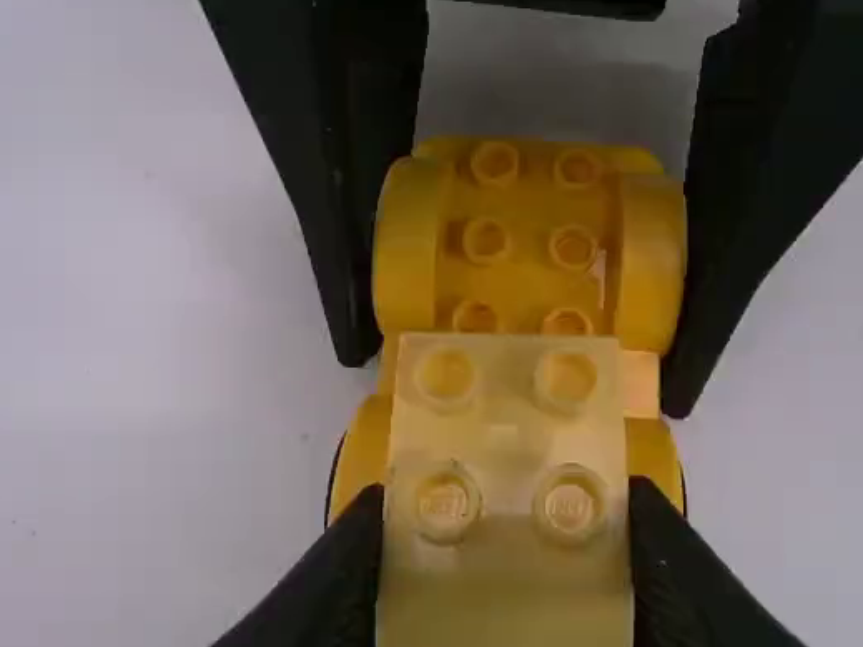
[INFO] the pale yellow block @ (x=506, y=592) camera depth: 7.8 centimeters
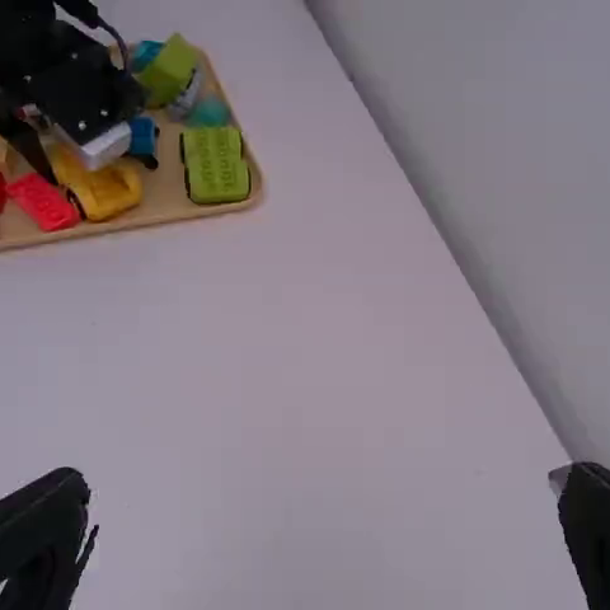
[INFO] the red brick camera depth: 43.5 centimeters
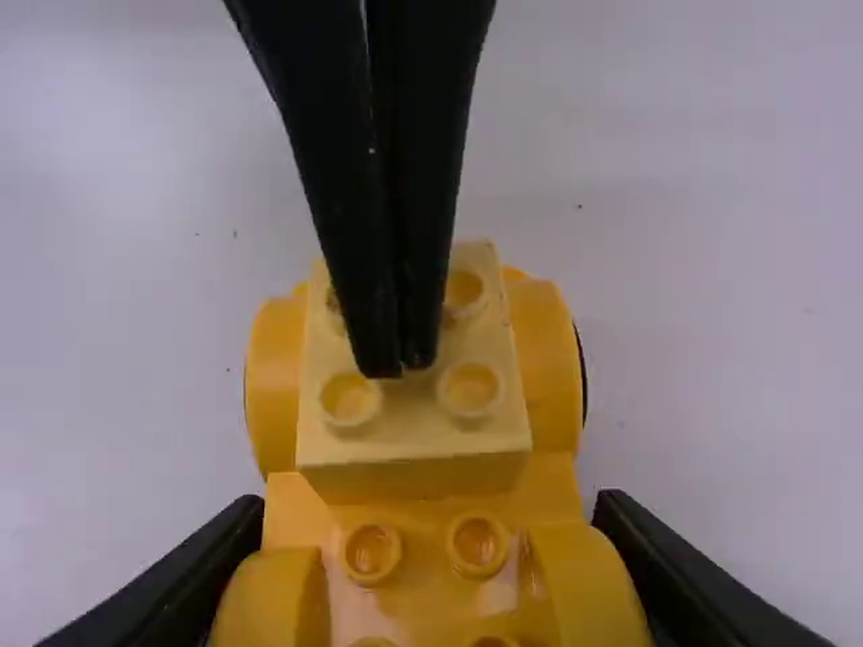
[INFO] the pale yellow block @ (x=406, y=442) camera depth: 7.4 centimeters
